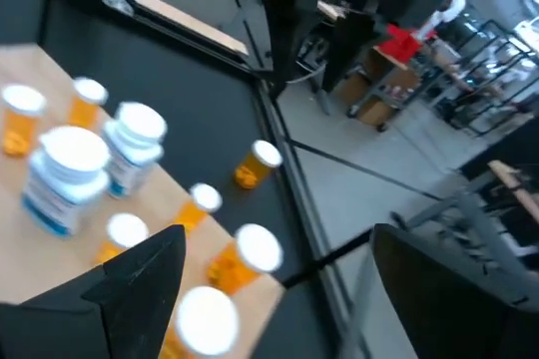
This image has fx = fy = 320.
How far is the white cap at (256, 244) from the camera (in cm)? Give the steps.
Real size ~ 4.7 cm
Edges: (245, 224), (271, 271)
Apparent size = sqrt((271 - 245)**2 + (271 - 224)**2) = 54 px
Distance = focal length * real size / apparent size = 320 * 4.7 / 54 = 27.9 cm
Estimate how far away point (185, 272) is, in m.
0.304
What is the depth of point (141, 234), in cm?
23.2
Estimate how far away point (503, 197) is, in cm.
258.8
